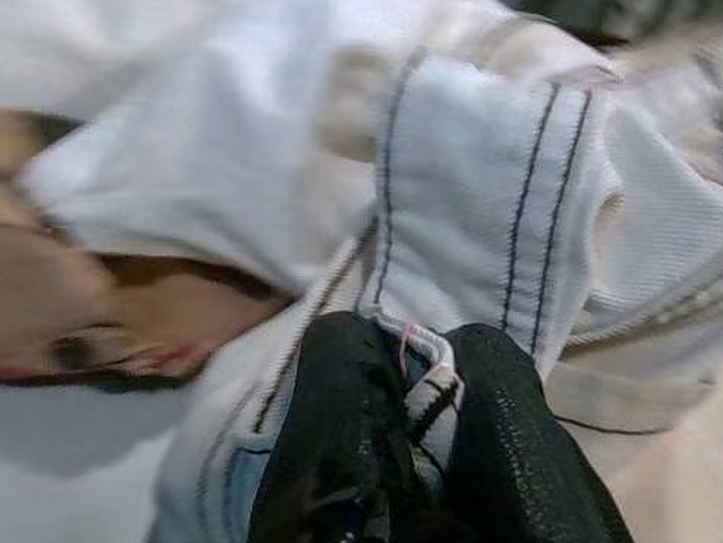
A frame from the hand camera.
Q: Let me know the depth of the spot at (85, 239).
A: 16.0 centimetres.
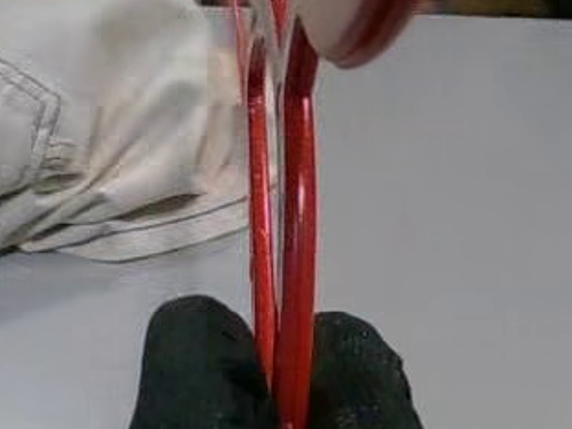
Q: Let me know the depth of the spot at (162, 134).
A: 33.7 centimetres.
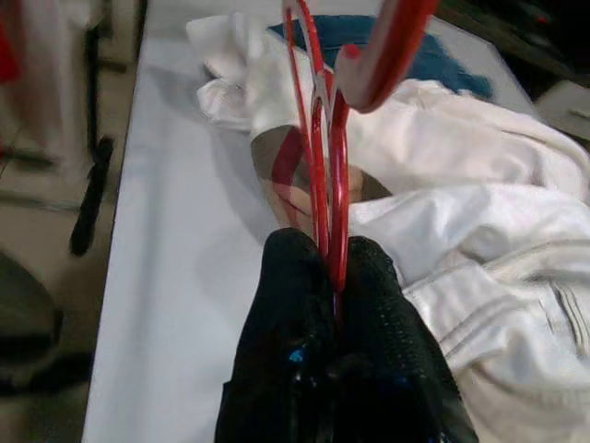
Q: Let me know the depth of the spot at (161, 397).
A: 19.5 centimetres.
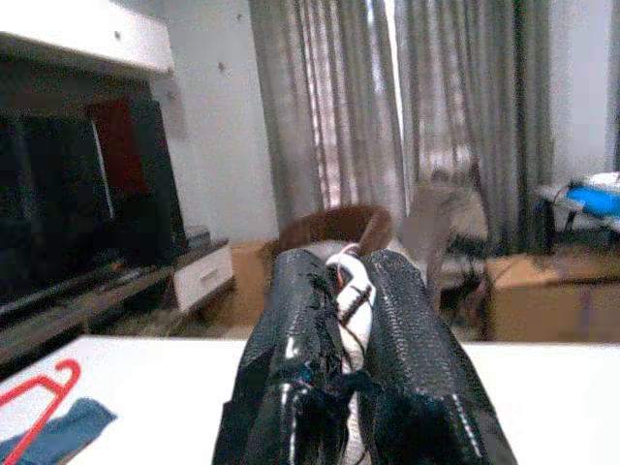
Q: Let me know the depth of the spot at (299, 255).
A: 9.1 centimetres.
